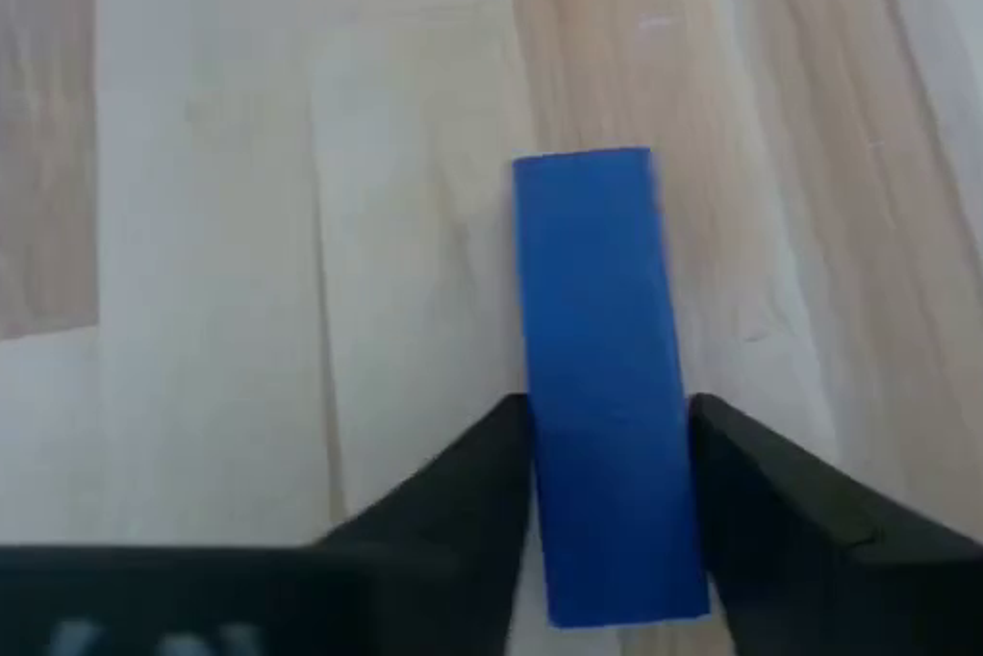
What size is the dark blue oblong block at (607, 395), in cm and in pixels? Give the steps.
True size ≈ 7.1 cm
Edges: (583, 152), (630, 621)
Size in the image = √((630 − 583)² + (621 − 152)²) = 471 px
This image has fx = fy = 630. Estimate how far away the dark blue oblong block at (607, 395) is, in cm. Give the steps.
Depth = focal length × true size ÷ size in the image = 630 × 7.1 ÷ 471 = 9.5 cm
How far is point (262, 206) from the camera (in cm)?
11.1
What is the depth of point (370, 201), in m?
0.110
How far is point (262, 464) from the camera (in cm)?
10.3
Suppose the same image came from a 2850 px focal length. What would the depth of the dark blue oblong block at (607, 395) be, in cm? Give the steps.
Depth = focal length × true size ÷ size in the image = 2850 × 7.1 ÷ 471 = 43.0 cm
